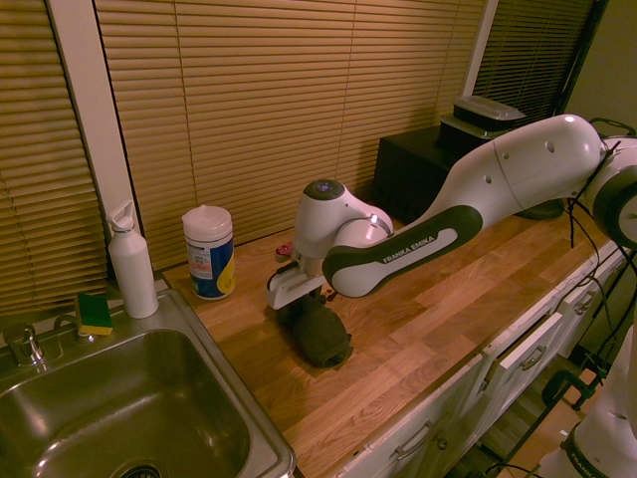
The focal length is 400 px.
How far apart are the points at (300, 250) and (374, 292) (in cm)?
17.1
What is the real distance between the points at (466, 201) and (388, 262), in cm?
14.0
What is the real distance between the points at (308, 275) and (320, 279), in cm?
5.4
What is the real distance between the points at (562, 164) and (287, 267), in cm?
46.8
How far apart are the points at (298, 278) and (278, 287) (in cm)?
4.3
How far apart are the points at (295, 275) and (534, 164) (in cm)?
44.0
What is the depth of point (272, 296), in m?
0.78
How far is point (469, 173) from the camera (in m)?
0.56
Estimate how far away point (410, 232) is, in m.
0.57
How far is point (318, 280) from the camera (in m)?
0.83
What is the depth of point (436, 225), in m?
0.56
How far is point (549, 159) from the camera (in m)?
0.50
